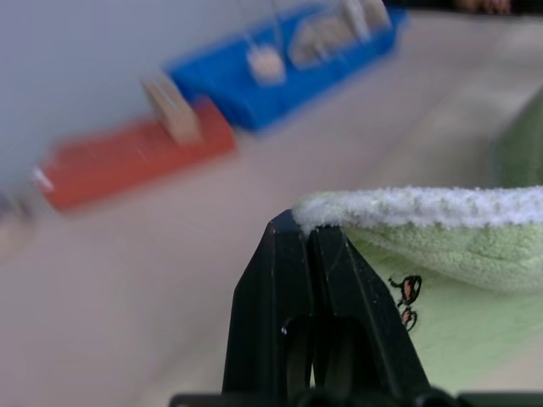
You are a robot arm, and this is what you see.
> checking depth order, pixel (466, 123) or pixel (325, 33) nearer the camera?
pixel (466, 123)
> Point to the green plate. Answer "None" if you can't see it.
None
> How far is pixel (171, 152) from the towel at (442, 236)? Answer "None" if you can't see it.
14.9 inches
